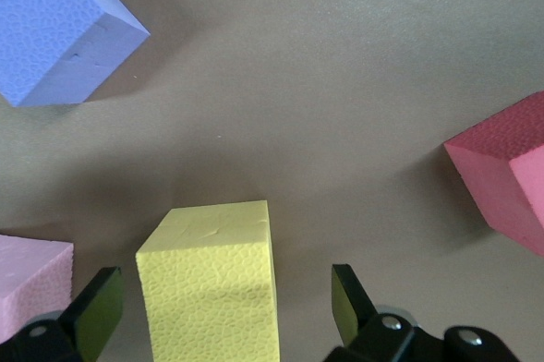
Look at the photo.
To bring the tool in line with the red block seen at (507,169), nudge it right.
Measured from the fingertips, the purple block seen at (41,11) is 13.9 cm away.
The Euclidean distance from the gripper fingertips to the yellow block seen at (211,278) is 0.8 cm.
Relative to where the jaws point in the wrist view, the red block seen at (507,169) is 4.8 cm up.
